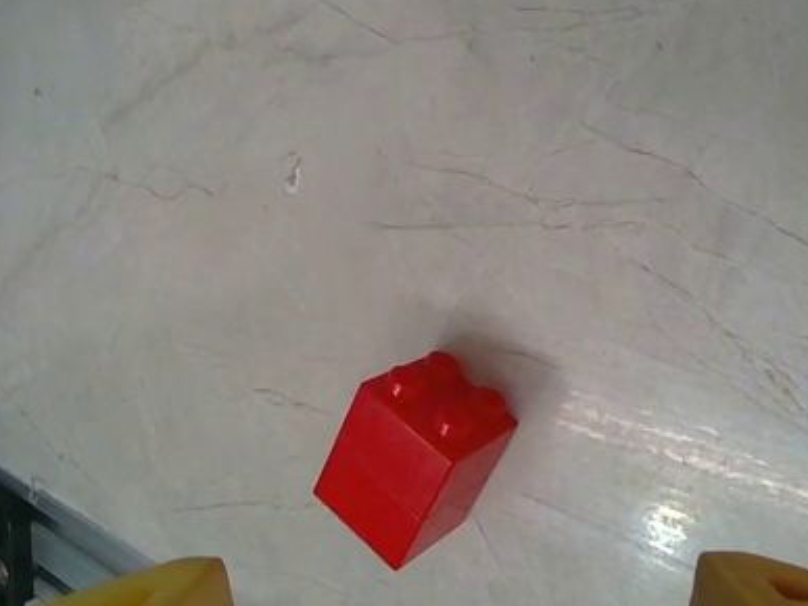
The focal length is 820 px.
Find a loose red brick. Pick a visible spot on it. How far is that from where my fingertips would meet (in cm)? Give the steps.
Where the fingertips would meet: at (458, 600), depth ≈ 9.3 cm
Loose red brick: at (416, 464), depth ≈ 19.6 cm
Forward = object depth - fingertip depth = 19.6 - 9.3 = 10.3 cm
Right of the fingertips ≈ -0.8 cm
Down from the fingertips ≈ 0.6 cm
Total distance = √(forward² + right² + down²) = √(10.3² + (-0.8)² + 0.6²) = 10.3 cm
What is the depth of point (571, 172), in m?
0.195
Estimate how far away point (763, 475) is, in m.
0.181
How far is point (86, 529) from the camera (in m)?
0.351
